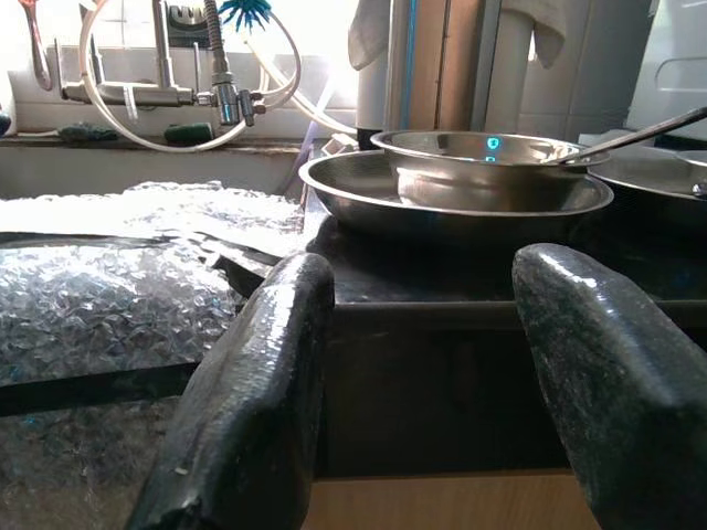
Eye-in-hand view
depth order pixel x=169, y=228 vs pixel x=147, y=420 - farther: pixel x=169, y=228
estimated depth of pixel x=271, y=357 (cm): 6.0
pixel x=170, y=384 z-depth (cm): 16.8
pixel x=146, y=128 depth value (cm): 64.0
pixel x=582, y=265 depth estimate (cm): 7.8
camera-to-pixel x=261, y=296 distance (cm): 7.4
